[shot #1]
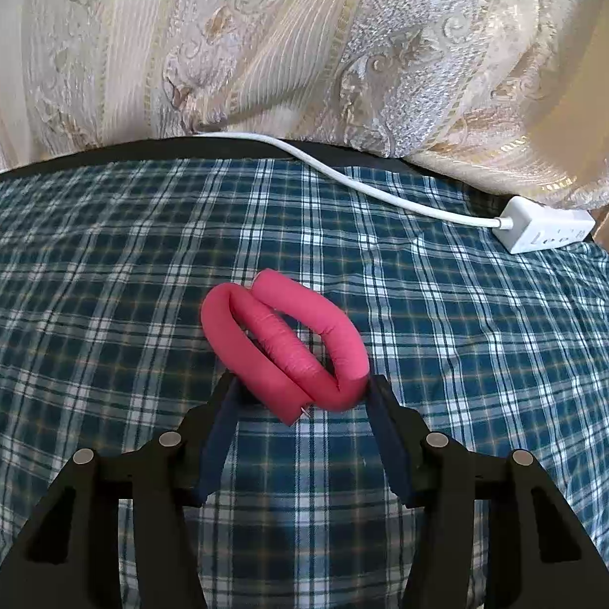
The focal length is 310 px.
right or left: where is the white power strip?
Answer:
right
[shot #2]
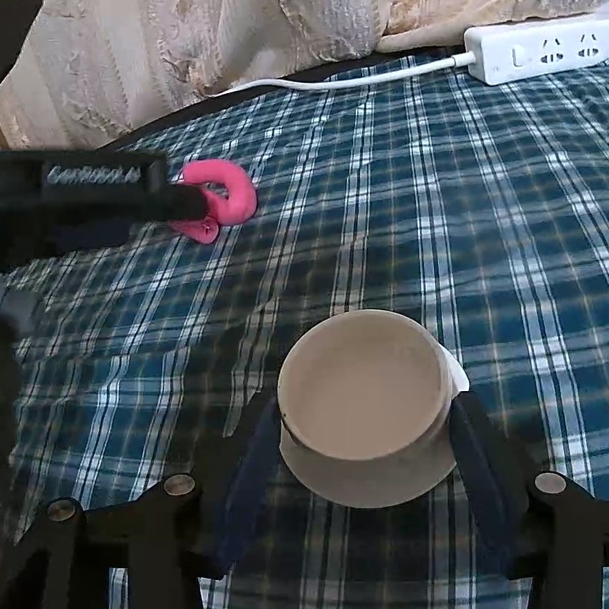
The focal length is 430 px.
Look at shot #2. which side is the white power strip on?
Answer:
right
